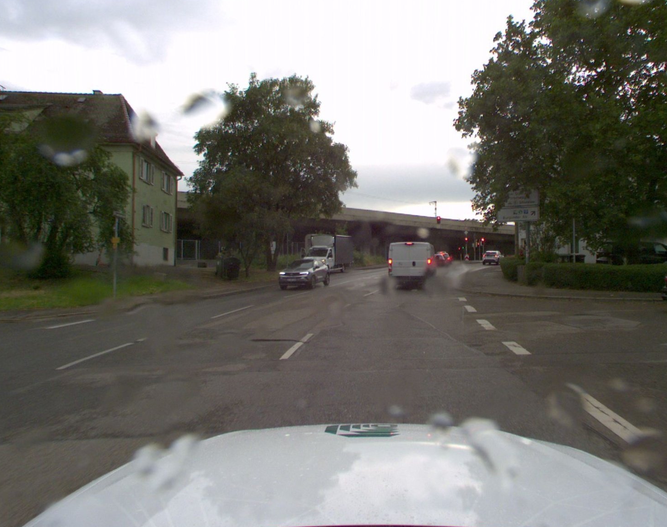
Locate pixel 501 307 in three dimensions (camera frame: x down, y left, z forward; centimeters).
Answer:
(127, -491, 1273)

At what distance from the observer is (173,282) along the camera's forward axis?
2209cm

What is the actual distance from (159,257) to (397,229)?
43451 mm

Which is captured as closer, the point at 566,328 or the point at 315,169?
the point at 566,328

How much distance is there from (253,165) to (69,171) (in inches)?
490

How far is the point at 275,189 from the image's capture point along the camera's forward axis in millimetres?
30155

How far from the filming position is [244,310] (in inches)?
553

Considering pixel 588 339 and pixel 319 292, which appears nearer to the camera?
pixel 588 339

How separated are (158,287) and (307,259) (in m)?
16.6

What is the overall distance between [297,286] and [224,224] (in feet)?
25.1

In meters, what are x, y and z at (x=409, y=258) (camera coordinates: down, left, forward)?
(-0.23, -3.56, 20.47)

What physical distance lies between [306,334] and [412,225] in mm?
60143

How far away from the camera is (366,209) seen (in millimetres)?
62596

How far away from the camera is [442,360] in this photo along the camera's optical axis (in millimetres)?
6637

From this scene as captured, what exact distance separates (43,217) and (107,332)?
1102cm

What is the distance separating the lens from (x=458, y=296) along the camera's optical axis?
56.0 ft

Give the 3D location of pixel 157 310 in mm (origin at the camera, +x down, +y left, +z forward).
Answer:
(1524, 5763, 14978)

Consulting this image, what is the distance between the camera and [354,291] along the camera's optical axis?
20.3 meters

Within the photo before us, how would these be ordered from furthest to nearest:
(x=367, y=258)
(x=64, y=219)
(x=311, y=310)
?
(x=367, y=258), (x=64, y=219), (x=311, y=310)

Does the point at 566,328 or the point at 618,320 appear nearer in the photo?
the point at 566,328

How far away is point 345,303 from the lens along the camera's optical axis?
15189 mm

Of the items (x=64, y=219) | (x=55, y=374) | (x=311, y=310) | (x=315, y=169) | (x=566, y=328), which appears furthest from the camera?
(x=315, y=169)

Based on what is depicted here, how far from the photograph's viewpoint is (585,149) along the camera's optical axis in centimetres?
2103
